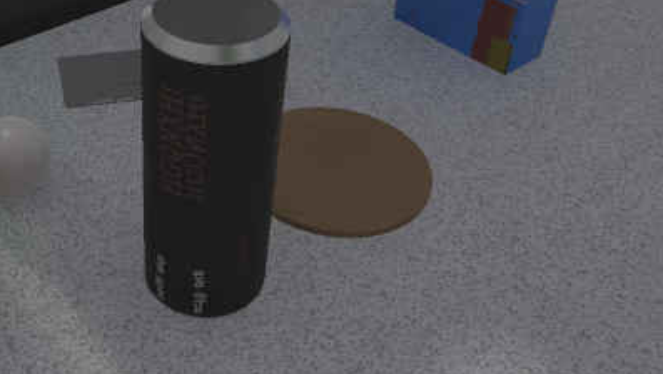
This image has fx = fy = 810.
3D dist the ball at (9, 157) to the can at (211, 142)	130mm
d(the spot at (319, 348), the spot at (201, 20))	147mm
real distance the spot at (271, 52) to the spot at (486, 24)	275mm
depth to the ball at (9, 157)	357mm
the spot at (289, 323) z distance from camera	351mm
